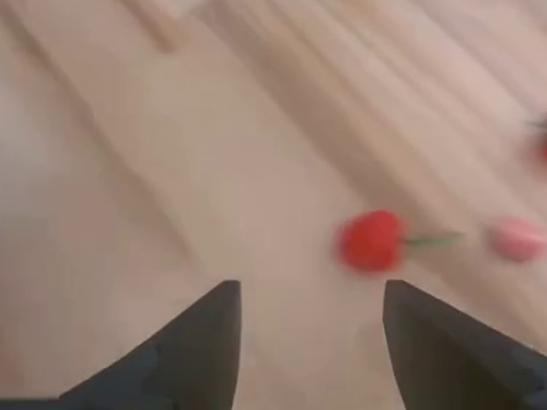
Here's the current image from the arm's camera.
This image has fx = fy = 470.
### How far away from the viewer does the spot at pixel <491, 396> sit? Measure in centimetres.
approximately 6.4 cm

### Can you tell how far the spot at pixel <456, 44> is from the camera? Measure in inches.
approximately 14.5 in

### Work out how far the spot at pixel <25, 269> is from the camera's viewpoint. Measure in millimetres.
approximately 302 mm

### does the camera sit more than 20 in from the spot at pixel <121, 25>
no

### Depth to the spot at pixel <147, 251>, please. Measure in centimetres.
approximately 30.7 cm

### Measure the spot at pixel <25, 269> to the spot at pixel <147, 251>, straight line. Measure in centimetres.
approximately 8.0 cm

